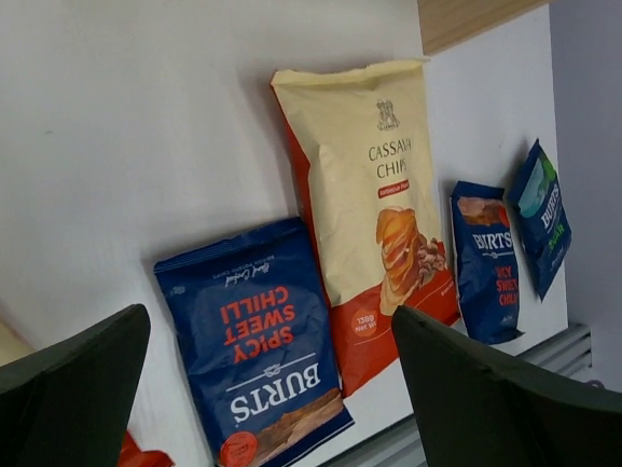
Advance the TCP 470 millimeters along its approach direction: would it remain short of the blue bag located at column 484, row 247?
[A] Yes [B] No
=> [B] No
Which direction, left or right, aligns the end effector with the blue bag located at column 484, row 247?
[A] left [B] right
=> [B] right
